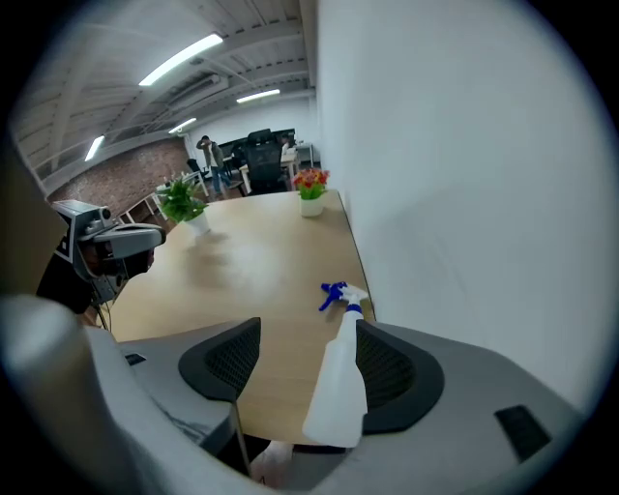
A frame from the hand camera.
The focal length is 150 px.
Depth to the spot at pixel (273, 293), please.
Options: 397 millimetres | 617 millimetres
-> 397 millimetres
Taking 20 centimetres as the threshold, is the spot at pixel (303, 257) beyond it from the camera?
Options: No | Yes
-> Yes
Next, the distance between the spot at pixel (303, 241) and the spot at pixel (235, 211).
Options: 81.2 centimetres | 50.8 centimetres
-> 50.8 centimetres
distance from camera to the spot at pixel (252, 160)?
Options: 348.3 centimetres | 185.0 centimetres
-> 185.0 centimetres
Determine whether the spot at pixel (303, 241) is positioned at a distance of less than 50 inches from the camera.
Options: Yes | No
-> Yes
